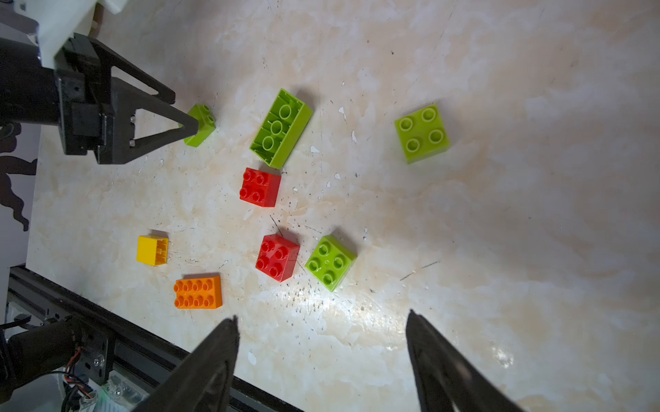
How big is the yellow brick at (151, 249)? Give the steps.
Real size: about 4.1 cm
Edges: (137, 249), (167, 251)
Size in pixels = sqrt((167 - 137)^2 + (251 - 249)^2) = 30 px
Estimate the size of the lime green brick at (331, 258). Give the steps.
Real size: about 3.5 cm
Edges: (317, 278), (342, 244)
Size in pixels = sqrt((342 - 317)^2 + (278 - 244)^2) = 42 px
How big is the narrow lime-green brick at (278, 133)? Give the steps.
Real size: about 6.5 cm
Edges: (263, 160), (298, 99)
Size in pixels = sqrt((298 - 263)^2 + (160 - 99)^2) = 70 px
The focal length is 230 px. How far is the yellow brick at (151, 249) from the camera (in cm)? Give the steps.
Depth = focal length * real size / size in pixels = 230 * 4.1 / 30 = 31.4 cm
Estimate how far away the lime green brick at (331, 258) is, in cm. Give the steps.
Depth = focal length * real size / size in pixels = 230 * 3.5 / 42 = 19.2 cm
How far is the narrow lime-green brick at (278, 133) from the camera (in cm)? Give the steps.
Depth = focal length * real size / size in pixels = 230 * 6.5 / 70 = 21.4 cm
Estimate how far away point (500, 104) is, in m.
0.172
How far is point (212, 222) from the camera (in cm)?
27.8
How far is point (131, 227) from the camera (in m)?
0.341
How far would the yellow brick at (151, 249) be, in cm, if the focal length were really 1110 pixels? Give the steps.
Depth = focal length * real size / size in pixels = 1110 * 4.1 / 30 = 151.7 cm
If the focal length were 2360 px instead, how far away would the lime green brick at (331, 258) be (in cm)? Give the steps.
Depth = focal length * real size / size in pixels = 2360 * 3.5 / 42 = 196.7 cm
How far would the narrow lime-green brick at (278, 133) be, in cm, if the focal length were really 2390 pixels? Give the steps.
Depth = focal length * real size / size in pixels = 2390 * 6.5 / 70 = 221.9 cm
